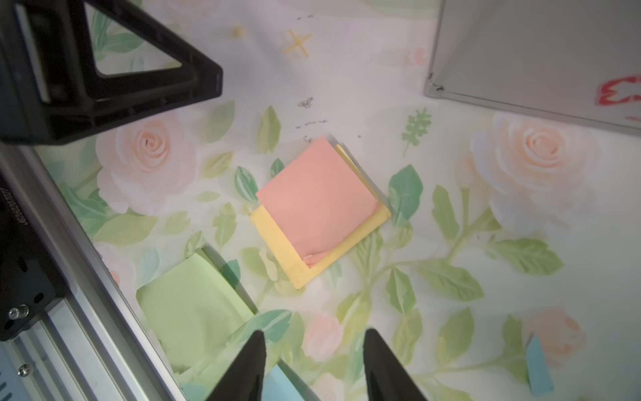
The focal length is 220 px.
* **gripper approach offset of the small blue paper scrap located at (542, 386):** 4.3 cm.
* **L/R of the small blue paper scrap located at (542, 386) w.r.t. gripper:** Right.
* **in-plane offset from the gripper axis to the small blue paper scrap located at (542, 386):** Right 18.6 cm; down 11.5 cm.
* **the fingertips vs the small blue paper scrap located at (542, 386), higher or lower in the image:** Higher.
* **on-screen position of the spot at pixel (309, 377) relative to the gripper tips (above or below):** Below.
